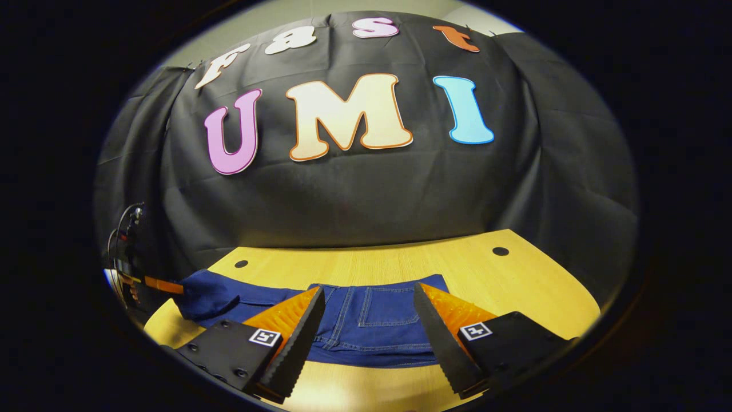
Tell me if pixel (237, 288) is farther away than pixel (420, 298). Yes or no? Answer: Yes
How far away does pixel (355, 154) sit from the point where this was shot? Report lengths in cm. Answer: About 50.1 centimeters
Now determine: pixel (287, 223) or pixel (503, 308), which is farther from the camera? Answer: Pixel (287, 223)
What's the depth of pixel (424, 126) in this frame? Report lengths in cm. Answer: About 47.7 centimeters
